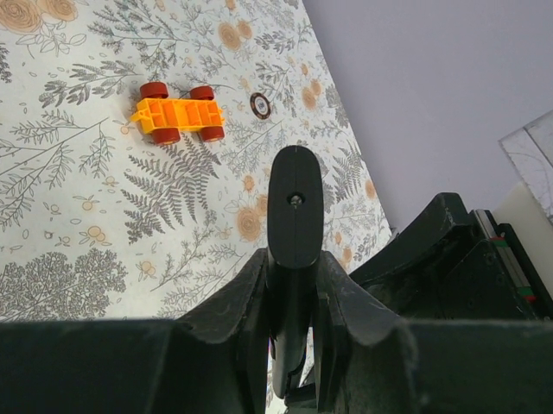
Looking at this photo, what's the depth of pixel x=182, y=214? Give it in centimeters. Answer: Approximately 42.2 centimeters
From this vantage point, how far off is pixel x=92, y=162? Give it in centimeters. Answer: Approximately 35.8 centimeters
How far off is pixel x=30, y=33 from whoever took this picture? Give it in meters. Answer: Approximately 0.339 meters
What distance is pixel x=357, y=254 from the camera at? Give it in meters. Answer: Approximately 0.692 meters
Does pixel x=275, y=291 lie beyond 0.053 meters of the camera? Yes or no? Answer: Yes
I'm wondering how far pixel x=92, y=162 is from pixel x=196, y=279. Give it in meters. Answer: Approximately 0.161 meters
